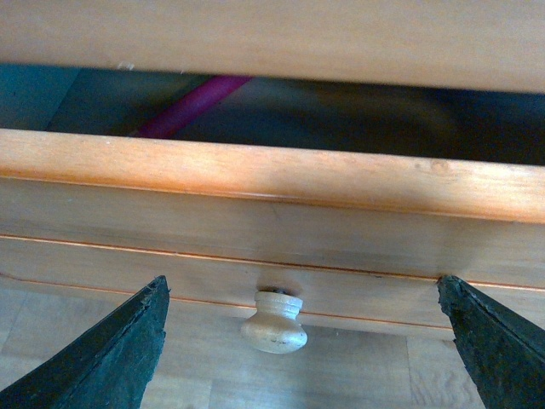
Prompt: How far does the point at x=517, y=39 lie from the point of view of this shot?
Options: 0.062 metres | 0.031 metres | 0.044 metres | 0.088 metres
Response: 0.062 metres

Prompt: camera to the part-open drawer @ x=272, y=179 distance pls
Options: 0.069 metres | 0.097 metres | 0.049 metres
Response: 0.069 metres

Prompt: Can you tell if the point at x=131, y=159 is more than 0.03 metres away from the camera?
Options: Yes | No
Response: Yes

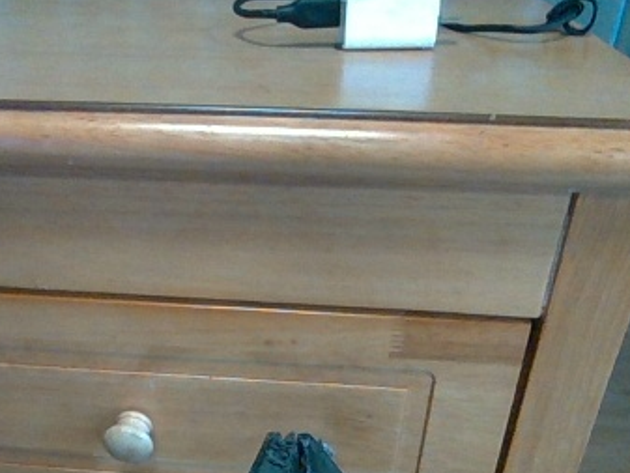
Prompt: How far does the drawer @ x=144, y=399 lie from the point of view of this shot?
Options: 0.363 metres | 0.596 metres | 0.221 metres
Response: 0.363 metres

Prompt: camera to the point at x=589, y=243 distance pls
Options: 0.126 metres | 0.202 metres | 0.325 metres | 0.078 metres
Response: 0.325 metres

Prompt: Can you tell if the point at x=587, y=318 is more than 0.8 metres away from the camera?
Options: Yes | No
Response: No

